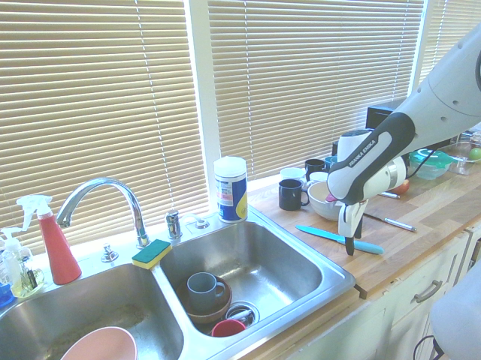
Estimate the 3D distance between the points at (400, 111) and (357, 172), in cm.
14.0
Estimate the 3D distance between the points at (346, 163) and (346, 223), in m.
0.199
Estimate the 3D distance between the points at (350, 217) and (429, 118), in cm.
33.0
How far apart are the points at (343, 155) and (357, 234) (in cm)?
29.8
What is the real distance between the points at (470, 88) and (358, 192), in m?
0.267
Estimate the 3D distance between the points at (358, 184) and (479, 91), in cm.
25.0
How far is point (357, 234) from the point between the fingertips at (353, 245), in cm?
4.2
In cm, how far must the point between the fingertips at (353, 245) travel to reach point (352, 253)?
5.0
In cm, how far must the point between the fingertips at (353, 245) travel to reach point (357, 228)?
5.3
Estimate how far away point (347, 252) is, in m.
0.844
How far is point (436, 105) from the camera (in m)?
0.459
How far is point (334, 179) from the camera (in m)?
0.651
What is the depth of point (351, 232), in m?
0.754
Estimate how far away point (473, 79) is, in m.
0.405
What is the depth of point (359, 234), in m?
0.899
